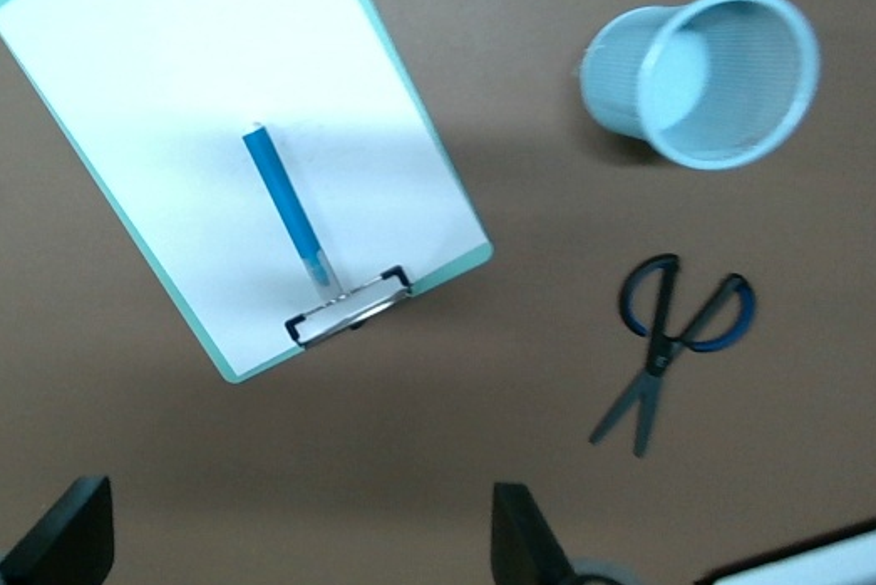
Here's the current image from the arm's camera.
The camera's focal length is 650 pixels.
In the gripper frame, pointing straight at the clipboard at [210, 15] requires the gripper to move up.
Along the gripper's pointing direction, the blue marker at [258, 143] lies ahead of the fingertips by 27.6 cm.
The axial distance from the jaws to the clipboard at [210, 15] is 27.7 cm.
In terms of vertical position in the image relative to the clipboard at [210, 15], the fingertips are further down.
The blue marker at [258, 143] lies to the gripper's left.
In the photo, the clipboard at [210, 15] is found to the left of the gripper.
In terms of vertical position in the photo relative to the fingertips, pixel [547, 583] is further down.
